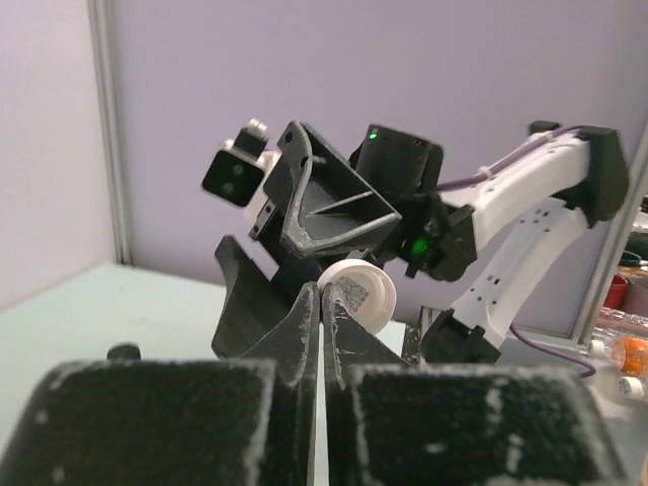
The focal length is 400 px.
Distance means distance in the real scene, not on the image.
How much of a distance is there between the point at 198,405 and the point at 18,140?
854mm

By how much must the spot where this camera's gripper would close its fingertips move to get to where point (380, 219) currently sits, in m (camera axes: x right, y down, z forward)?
(0.031, -0.032, 0.069)

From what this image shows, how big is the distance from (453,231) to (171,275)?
2.326 feet

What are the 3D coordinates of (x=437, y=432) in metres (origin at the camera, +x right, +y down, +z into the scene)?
(0.009, 0.015, 0.032)

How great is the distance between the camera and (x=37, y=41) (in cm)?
68.2

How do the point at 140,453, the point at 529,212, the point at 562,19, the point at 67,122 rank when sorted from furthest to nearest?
the point at 67,122 > the point at 562,19 > the point at 529,212 > the point at 140,453

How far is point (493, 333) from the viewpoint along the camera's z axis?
465 mm

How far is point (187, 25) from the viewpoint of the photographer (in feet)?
2.504

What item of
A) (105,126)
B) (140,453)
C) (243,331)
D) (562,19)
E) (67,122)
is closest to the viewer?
(140,453)

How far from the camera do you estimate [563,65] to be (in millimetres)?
632

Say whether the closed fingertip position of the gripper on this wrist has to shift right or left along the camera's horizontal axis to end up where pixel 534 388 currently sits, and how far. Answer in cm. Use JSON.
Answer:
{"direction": "right", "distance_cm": 2.0}

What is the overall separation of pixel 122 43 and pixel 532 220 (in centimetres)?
84.4

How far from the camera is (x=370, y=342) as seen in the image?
93 millimetres

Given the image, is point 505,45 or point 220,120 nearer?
point 505,45

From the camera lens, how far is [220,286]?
3.075 ft

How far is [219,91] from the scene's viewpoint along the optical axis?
0.790m

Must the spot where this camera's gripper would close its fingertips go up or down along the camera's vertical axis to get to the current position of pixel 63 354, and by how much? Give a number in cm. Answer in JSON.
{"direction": "down", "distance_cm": 15.0}

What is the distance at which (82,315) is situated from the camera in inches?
27.78

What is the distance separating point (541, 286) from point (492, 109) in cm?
34.8

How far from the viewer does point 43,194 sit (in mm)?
740

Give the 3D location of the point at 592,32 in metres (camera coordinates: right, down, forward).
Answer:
(0.412, -0.331, 0.608)

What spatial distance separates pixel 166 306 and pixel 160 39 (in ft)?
1.741

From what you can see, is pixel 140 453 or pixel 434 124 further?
pixel 434 124

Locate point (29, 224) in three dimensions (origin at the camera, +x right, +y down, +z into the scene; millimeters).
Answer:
(-551, -40, 725)

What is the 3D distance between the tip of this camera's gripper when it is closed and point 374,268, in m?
0.022

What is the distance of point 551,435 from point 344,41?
0.771 m

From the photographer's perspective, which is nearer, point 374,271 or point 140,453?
point 140,453
